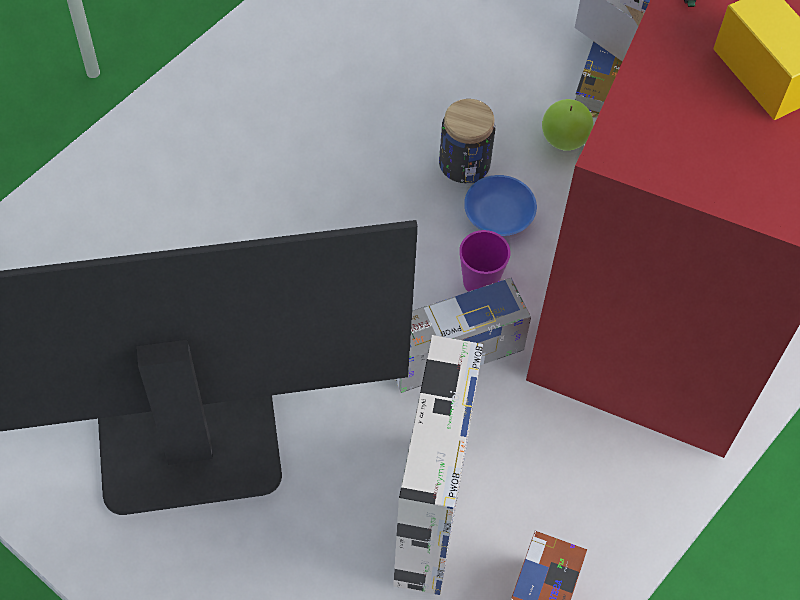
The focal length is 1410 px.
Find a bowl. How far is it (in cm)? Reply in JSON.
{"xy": [500, 205], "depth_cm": 195.2}
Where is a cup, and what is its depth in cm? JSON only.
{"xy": [483, 258], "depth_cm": 188.6}
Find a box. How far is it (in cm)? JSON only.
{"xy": [471, 321], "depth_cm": 176.1}
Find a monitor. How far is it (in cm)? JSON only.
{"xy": [202, 352], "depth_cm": 156.1}
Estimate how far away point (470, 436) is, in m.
1.784
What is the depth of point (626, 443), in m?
1.784
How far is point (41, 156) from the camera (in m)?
2.869
